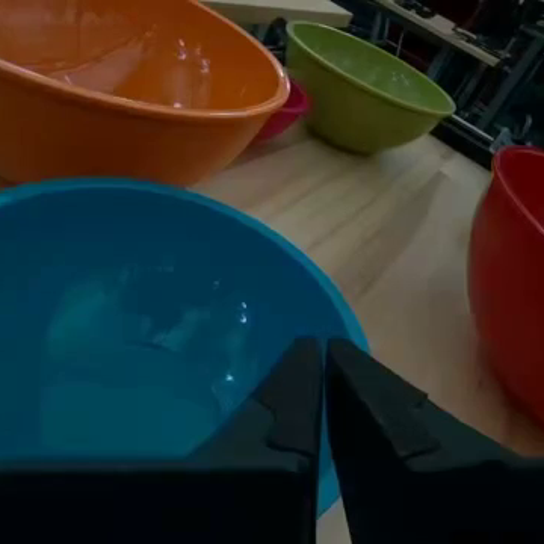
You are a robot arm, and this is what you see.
What should the robot do to move the orange bowl near (x=52, y=55) to where the blue bowl near (x=95, y=307) is? Give the distances along the camera's left/right, up/down and forward/back. Roughly is fine.

7 cm to the right, 16 cm down, 11 cm back.

Which way across the photo must the blue bowl near (x=95, y=307) be dragged so that it reaches the green bowl near (x=381, y=105)? Answer right or left.

Right.

The green bowl near (x=381, y=105) is the goal: which vertical direction on screen gets the blue bowl near (x=95, y=307) there?

Up.

